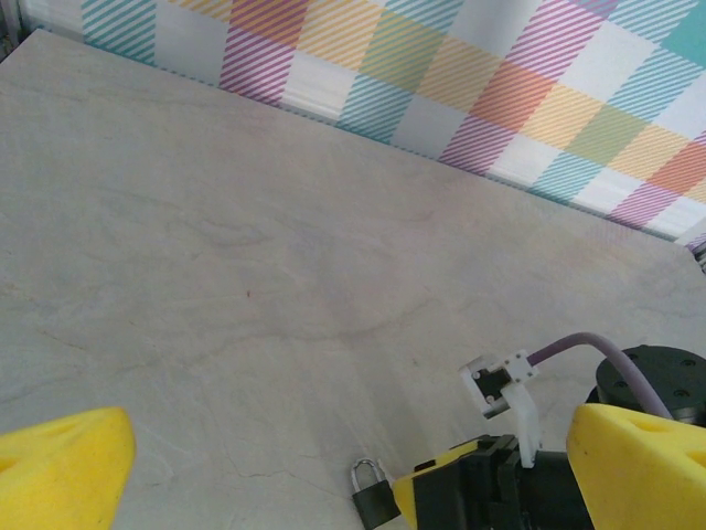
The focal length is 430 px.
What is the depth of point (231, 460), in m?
0.329
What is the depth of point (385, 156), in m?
0.633
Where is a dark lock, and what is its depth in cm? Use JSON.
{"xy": [376, 505], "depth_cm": 33.7}
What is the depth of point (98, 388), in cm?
32.5
